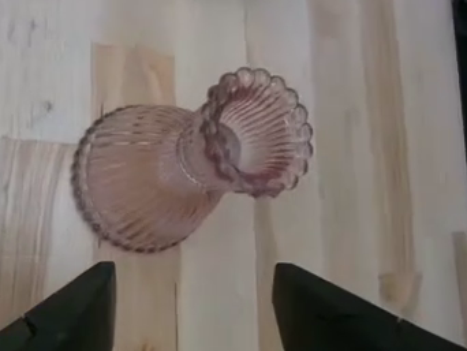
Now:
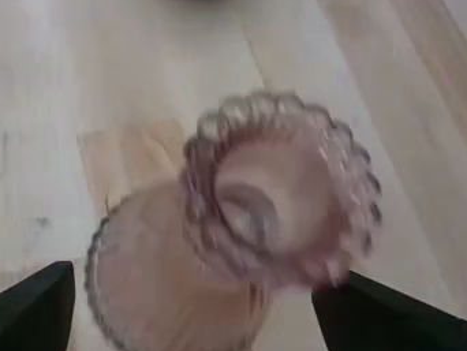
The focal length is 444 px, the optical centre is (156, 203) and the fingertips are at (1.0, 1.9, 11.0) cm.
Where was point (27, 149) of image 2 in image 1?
[49, 42]
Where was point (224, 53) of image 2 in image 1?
[224, 14]
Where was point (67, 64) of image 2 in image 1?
out of view
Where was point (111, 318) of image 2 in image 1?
[87, 196]
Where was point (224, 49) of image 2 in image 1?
[225, 10]
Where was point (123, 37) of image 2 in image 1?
out of view
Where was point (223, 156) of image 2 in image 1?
[228, 102]
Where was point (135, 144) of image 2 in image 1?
[135, 67]
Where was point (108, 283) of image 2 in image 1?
[94, 169]
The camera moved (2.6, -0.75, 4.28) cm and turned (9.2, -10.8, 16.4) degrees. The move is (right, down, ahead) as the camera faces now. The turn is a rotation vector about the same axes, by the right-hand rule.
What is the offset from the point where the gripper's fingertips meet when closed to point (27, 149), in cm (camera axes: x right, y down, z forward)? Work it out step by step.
In image 1: (49, 42)
Lens distortion: small
With the camera's turn undone = (49, 42) rotated by (-9.2, 10.8, -16.4) degrees = (108, 144)
Shift in x = 108 - 27 = 81 px
Pixels from centre = 108 - 156 = -48 px
Depth = (focal length * move right - pixels from centre * move ahead) / shift = (444 * 2.6 - (-48) * 4.28) / 81 = (1154.4 - (-205.44)) / 81 = 1359.84 / 81 = 16.8 cm
Right of the camera = (x - centre x) * depth / focal length = (27 - 156) * 16.8 / 444 = -4.9 cm
Down from the camera = (y - centre y) * depth / focal length = (149 - 203) * 16.8 / 444 = -2.0 cm
From the fingertips = (right, down, depth) - fingertips = (-4.9, -2.0, 16.8) - (1.0, 1.9, 11.0) = (-5.9, -3.9, 5.8) cm
Between the fingers? no
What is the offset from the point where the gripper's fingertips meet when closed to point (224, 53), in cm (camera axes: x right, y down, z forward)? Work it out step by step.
In image 1: (224, 14)
Lens distortion: small
With the camera's turn undone = (224, 14) rotated by (-9.2, 10.8, -16.4) degrees = (259, 65)
Shift in x = 259 - 224 = 35 px
Pixels from centre = 259 - 156 = 103 px
Depth = (focal length * move right - pixels from centre * move ahead) / shift = (444 * 2.6 - 103 * 4.28) / 35 = (1154.4 - 440.84) / 35 = 713.56 / 35 = 20.4 cm
Right of the camera = (x - centre x) * depth / focal length = (224 - 156) * 20.4 / 444 = 3.1 cm
Down from the camera = (y - centre y) * depth / focal length = (53 - 203) * 20.4 / 444 = -6.9 cm
From the fingertips = (right, down, depth) - fingertips = (3.1, -6.9, 20.4) - (1.0, 1.9, 11.0) = (2.1, -8.8, 9.4) cm
Between the fingers? no
